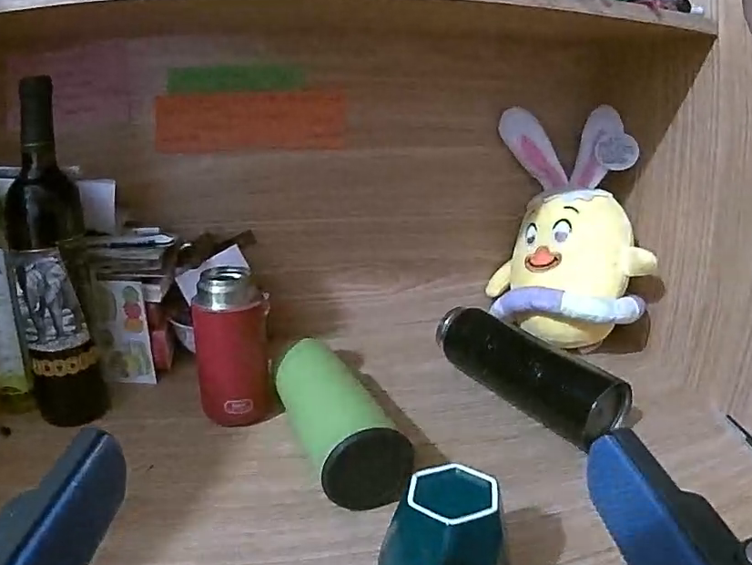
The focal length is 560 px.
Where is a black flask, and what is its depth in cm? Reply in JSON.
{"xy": [532, 384], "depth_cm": 44.7}
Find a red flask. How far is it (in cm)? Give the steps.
Location: (228, 361)
Edges: (195, 348), (267, 342)
Size in pixels = sqrt((267 - 195)^2 + (348 - 342)^2) = 72 px
Real size: about 6.0 cm
Depth = focal length * real size / size in pixels = 560 * 6.0 / 72 = 46.7 cm
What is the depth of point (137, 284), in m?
0.49
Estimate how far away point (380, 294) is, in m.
0.67
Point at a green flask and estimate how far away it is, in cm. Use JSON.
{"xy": [345, 434], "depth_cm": 34.8}
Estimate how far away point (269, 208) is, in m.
0.61
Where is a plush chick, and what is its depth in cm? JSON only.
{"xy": [573, 270], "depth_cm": 54.5}
